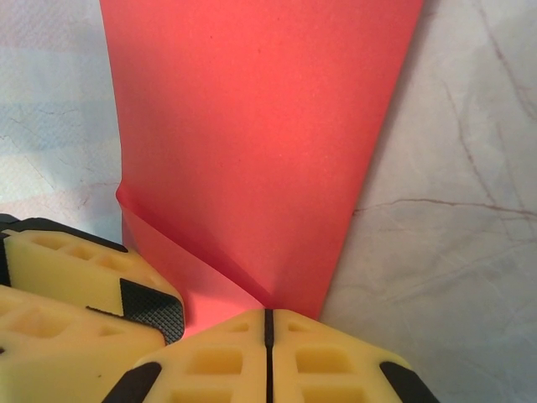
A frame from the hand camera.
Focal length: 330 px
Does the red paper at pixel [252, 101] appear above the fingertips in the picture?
Yes.
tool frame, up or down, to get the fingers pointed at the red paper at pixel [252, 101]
Go up.
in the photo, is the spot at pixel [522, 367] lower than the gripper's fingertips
Yes.
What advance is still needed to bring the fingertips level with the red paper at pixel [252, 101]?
About 0.016 m, forward only.
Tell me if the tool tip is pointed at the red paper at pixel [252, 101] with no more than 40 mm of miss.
no
